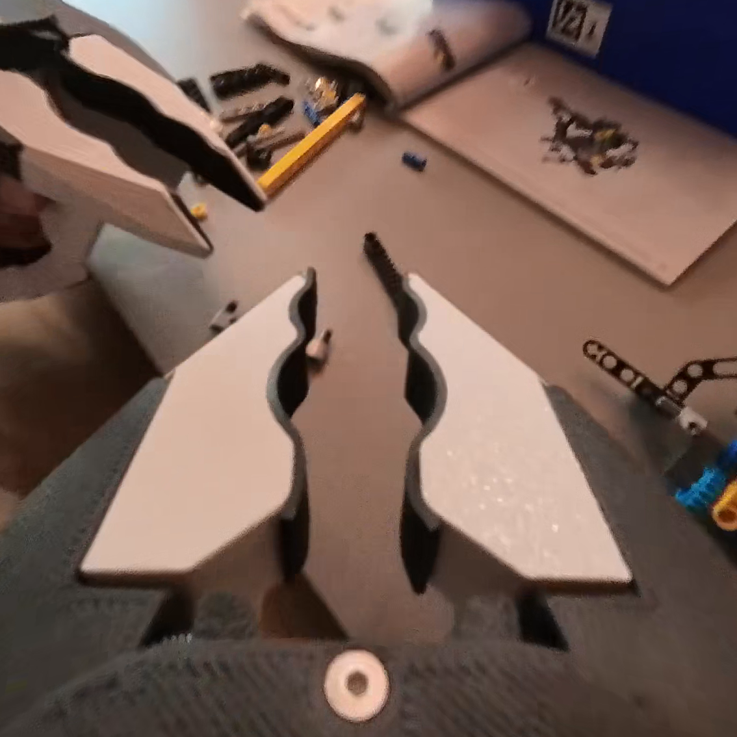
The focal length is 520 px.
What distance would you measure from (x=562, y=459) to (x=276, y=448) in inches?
1.71

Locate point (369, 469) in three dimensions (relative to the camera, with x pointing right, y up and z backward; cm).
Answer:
(0.0, -3.8, -20.6)

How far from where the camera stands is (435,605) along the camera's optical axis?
0.182 m

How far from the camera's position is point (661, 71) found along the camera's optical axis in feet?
0.993

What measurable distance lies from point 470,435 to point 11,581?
64 millimetres

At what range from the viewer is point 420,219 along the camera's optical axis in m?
0.275

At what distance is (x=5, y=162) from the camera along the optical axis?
16.5cm

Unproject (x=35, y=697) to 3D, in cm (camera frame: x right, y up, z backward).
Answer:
(-3.3, -3.2, -5.5)

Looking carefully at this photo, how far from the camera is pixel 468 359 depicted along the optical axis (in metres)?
0.100

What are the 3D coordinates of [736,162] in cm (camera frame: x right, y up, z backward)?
(20.7, 11.6, -28.9)

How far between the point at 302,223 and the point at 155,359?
104 millimetres

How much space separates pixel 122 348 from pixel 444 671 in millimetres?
248

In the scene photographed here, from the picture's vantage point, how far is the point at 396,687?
0.174 ft

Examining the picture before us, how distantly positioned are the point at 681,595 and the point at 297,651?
1.76 inches

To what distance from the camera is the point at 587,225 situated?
10.45 inches

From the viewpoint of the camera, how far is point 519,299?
0.247 meters

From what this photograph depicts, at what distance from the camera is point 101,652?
58mm
